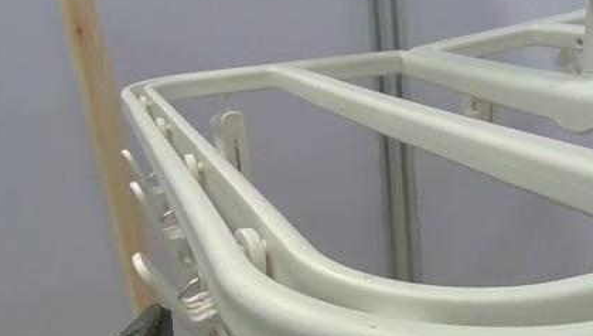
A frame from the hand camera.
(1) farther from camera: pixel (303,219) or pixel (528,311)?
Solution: Pixel (303,219).
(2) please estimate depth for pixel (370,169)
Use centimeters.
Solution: 78.9 centimeters.
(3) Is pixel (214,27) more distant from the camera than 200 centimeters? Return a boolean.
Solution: False
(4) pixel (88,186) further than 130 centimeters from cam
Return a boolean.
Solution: False
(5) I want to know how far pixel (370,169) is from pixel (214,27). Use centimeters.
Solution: 27.1 centimeters.
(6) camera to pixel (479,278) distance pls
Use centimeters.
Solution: 74.2 centimeters.
